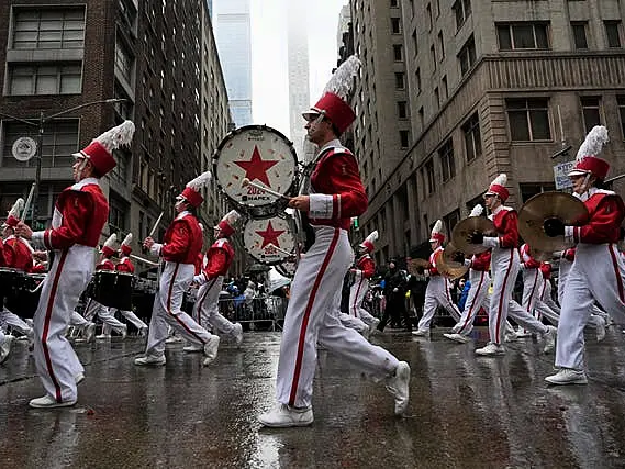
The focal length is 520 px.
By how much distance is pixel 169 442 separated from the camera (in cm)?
286

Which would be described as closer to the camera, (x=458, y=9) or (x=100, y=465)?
(x=100, y=465)

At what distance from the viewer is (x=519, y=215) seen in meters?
5.03

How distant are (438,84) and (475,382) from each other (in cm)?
2549

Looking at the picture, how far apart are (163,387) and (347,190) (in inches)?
109

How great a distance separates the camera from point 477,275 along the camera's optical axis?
896cm

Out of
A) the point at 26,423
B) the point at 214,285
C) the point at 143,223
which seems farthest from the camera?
the point at 143,223

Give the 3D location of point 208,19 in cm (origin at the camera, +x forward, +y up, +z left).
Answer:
(6906, 2883, 1398)

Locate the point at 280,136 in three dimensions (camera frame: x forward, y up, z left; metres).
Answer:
(6.14, 1.16, 0.38)

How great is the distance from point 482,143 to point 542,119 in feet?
8.65

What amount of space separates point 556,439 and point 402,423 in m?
0.87

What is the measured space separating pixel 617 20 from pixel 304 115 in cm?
2449

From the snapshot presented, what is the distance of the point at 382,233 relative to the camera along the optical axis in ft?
137

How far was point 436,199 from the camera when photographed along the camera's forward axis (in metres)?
27.6

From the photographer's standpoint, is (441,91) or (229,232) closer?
(229,232)

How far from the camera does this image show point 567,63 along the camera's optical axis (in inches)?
861

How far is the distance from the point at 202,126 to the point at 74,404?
60.7m

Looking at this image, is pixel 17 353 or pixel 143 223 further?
pixel 143 223

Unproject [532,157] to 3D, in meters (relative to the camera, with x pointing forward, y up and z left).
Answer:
(21.12, 3.09, -8.83)

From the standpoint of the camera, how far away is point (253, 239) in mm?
8390

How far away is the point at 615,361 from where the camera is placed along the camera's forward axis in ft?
20.9

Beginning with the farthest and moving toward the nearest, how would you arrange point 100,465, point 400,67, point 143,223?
point 400,67 > point 143,223 > point 100,465

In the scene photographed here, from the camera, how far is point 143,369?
621 centimetres
